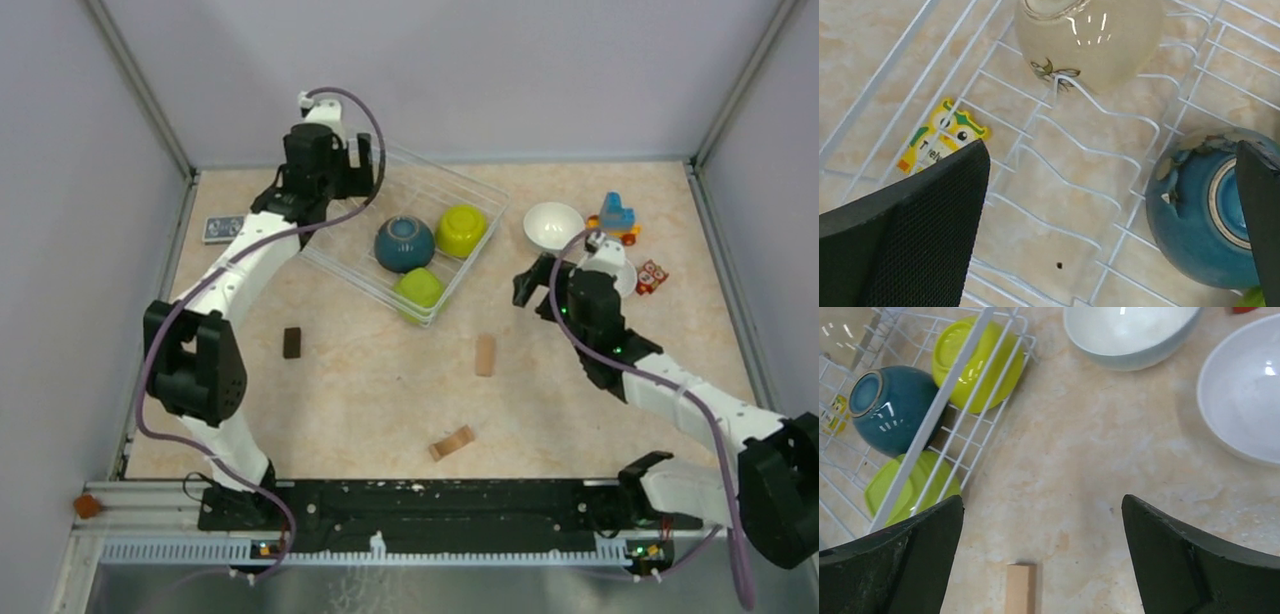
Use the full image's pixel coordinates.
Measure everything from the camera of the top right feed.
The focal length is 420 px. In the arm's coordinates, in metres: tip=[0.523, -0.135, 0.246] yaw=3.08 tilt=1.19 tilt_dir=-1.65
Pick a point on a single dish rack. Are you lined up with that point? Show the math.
Single dish rack: pixel (1072, 185)
Where the gripper would land if lowered straight down: (1100, 203)
Offset right in the picture ≈ -0.025 m
Offset up in the picture ≈ 0.014 m
Picture right, in the arm's axes = (cos(yaw), sin(yaw)) = (cos(3.08), sin(3.08)) = (-0.998, 0.062)
Picture up, in the arm's axes = (-sin(yaw), cos(yaw)) = (-0.062, -0.998)
Move = offset right × picture right + offset up × picture up = -0.025 × (-0.998, 0.062) + 0.014 × (-0.062, -0.998) = (0.024, -0.016) m
Target = tip + move = (0.523, -0.135) + (0.024, -0.016) = (0.547, -0.151) m
Length of the move = √(0.024² + (-0.016)²) = 0.029 m
Lined up (within 0.02 m)? 0.029 ≥ 0.02, so no
